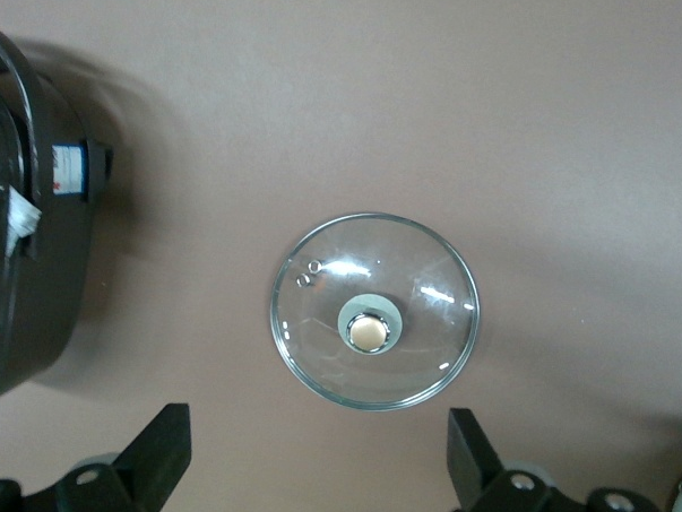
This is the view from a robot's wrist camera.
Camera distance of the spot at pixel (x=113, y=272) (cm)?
54.3 cm

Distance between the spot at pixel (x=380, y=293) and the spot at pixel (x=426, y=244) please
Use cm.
7.7 cm

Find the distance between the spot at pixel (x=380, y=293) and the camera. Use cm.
51.0 cm

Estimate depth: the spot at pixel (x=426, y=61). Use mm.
458 mm

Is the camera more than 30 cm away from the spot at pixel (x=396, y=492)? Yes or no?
yes

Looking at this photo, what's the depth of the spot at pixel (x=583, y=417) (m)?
0.512 m

